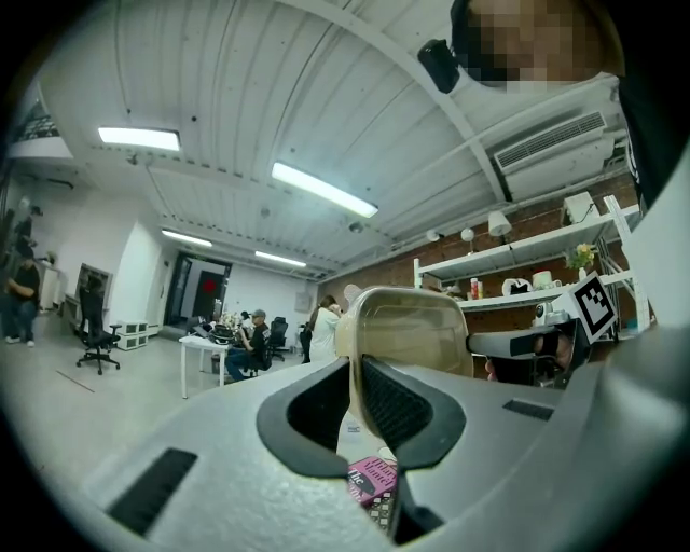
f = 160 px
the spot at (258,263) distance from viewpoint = 14.8 feet
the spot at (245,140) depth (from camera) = 4.2 feet
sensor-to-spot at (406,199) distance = 7.0 feet
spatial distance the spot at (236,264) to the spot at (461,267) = 17.6 feet
